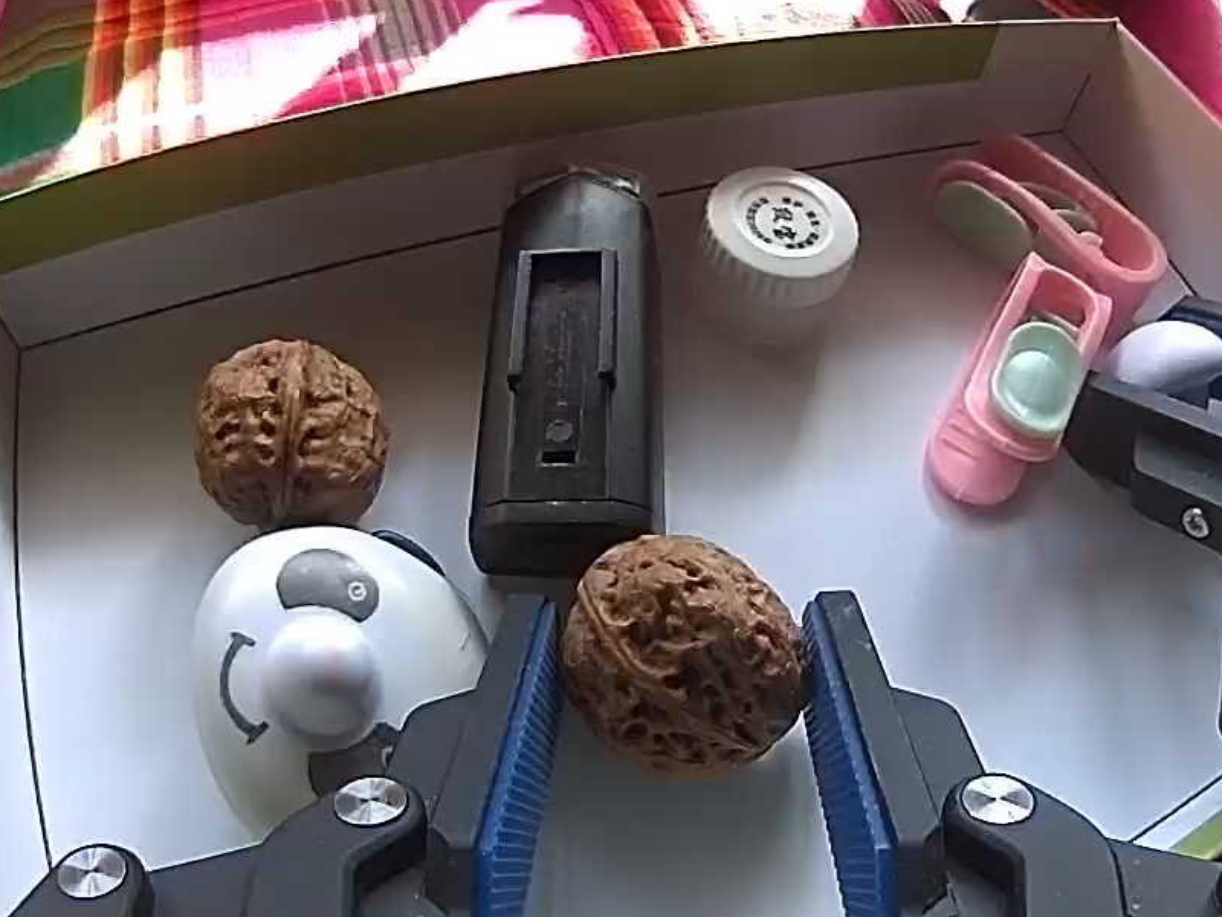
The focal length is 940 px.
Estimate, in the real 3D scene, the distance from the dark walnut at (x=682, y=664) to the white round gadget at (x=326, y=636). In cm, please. about 4.2 cm
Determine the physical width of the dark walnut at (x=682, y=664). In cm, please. about 2.9 cm
